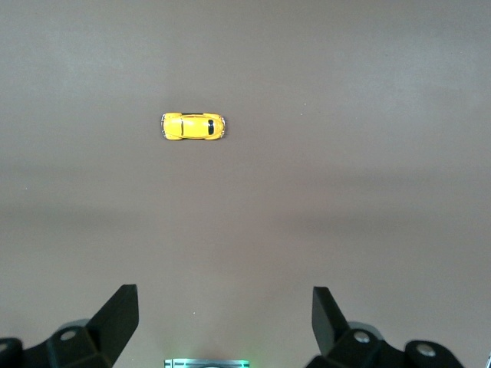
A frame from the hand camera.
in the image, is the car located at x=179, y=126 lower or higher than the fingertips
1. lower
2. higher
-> 2
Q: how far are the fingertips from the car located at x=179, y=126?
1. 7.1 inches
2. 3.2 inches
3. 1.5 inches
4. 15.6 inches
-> 4
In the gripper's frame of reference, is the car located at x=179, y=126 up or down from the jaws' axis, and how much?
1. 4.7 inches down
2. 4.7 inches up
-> 2
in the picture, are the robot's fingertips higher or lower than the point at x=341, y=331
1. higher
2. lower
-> 1
